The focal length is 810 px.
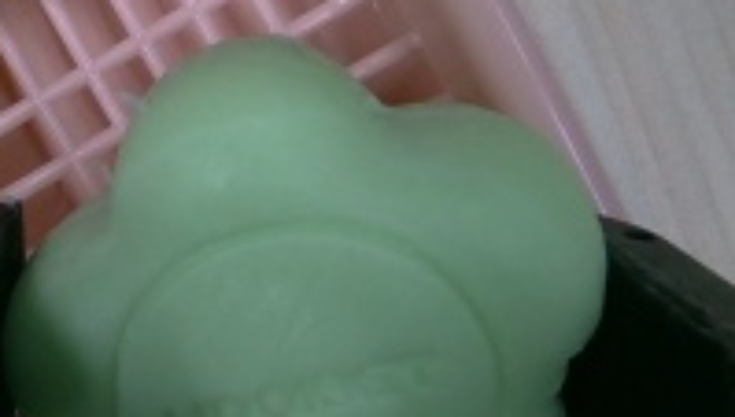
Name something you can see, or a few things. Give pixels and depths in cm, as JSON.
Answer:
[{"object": "green flower-shaped soap", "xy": [308, 322], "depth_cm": 6.9}]

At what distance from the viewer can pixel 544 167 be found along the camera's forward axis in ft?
0.253

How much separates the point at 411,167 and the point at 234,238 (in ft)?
0.053

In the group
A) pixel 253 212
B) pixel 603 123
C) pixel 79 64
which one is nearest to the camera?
pixel 253 212

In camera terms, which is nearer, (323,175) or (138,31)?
(323,175)

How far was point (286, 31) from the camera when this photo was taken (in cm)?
11.9

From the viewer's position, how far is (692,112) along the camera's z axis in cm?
14.4

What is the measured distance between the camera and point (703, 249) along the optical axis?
0.149m

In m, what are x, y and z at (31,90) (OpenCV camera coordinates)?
(-0.048, -0.017, 0.110)

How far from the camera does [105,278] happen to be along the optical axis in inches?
2.67

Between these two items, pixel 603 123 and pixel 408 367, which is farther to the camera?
pixel 603 123

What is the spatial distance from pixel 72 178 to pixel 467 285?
0.071m

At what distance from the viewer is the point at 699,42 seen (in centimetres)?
14.3

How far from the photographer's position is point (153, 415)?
0.070 meters

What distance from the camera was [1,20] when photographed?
10.5 centimetres

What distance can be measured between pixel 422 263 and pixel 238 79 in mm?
22

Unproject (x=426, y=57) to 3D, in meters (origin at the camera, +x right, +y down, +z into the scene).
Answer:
(0.007, -0.020, 0.111)
